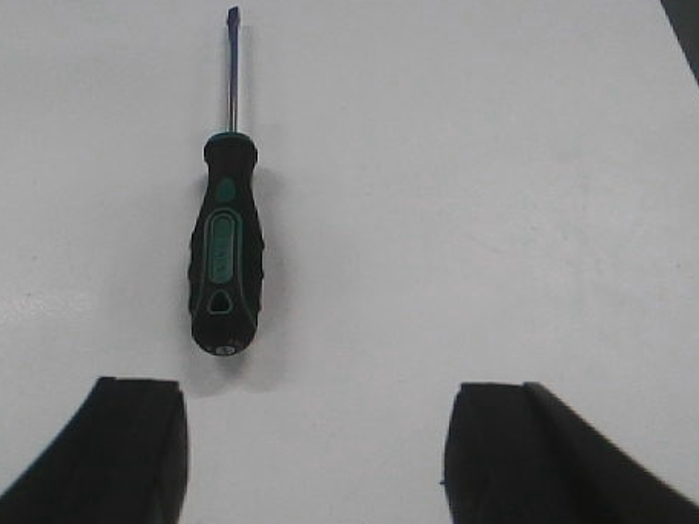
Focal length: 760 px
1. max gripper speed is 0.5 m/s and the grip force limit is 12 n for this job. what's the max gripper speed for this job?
the max gripper speed is 0.5 m/s.
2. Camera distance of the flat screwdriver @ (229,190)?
approximately 33.2 cm
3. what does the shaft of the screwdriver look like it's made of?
shiny metal
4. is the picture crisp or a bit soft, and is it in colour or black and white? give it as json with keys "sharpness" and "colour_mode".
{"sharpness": "a bit soft", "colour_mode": "colour"}
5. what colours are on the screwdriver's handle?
black and green
